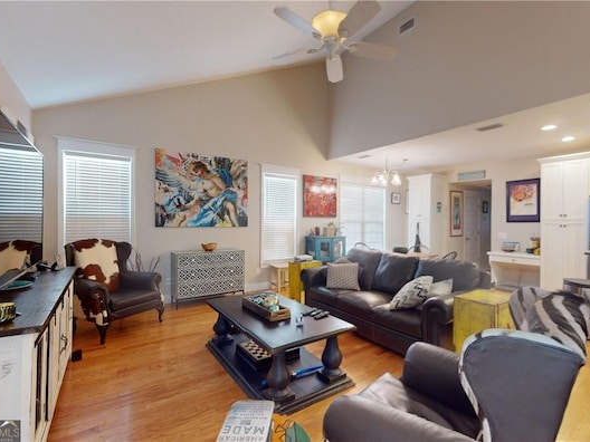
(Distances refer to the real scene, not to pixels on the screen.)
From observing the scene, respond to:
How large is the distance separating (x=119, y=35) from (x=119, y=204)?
233 centimetres

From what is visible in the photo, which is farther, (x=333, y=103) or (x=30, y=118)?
(x=333, y=103)

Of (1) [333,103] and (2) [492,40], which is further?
(1) [333,103]

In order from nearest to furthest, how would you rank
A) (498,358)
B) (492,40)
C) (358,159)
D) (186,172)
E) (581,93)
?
(498,358)
(581,93)
(492,40)
(186,172)
(358,159)

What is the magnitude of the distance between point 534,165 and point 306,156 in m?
4.13

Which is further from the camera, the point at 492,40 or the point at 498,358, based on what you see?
the point at 492,40

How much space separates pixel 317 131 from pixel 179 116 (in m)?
2.64

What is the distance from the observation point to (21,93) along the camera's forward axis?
3.30 meters

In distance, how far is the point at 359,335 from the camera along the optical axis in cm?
318

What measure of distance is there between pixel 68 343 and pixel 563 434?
11.8 feet

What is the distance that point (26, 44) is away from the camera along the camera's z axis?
96.4 inches

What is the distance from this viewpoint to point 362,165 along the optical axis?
6631 mm

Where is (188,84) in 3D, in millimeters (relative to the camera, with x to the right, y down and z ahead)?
(-1598, -2070, 4602)

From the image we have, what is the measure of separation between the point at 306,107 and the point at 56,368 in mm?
5291

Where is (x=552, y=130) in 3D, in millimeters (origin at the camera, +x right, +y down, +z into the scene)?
(3382, -1195, 3709)

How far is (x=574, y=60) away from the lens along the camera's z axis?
273 cm

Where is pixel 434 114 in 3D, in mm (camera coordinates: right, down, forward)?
(1925, -1471, 3995)

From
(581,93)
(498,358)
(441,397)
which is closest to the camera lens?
(498,358)

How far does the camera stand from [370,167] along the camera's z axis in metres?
6.79

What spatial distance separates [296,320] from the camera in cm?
241

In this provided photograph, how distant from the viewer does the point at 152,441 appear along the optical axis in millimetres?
1781

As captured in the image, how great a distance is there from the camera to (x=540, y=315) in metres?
0.98

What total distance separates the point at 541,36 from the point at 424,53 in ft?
4.74
